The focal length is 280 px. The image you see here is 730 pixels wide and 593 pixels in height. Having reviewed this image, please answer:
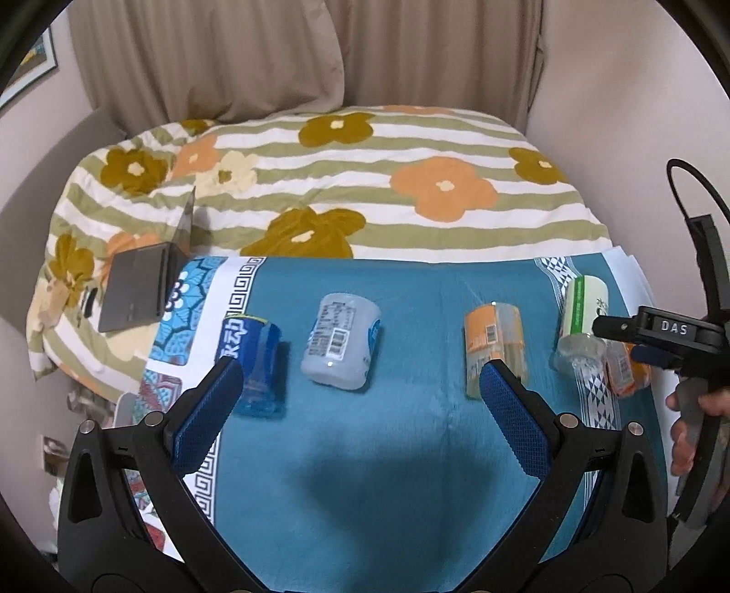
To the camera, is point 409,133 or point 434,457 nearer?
point 434,457

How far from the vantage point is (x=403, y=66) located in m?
0.965

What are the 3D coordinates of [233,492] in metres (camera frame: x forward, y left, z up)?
(0.194, 0.126, -0.209)

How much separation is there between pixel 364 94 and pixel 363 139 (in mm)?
459

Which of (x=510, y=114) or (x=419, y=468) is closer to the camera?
(x=419, y=468)

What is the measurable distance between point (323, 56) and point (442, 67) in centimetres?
53.7

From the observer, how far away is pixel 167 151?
0.911 m

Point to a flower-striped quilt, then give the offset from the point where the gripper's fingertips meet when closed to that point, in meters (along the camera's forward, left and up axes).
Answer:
(342,183), offset (0.595, 0.051, 0.294)

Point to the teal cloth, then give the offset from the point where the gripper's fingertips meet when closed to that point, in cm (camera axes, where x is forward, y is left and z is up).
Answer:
(365, 456), offset (9.0, -0.4, -12.8)

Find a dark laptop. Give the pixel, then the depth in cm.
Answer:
[146,278], 58.2 cm

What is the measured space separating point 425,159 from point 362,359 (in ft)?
2.330

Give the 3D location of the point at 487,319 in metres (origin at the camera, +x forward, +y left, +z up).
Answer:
(0.236, -0.115, -0.036)

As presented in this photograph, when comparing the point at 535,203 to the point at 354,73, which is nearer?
the point at 535,203

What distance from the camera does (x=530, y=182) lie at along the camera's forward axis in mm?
708

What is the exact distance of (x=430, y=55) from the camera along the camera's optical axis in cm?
91.1

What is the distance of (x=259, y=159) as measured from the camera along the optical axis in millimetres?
832

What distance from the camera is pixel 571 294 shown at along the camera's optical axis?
259 mm

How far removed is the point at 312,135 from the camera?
34.14 inches

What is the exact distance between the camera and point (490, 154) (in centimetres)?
79.8

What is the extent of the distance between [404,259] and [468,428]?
396 mm
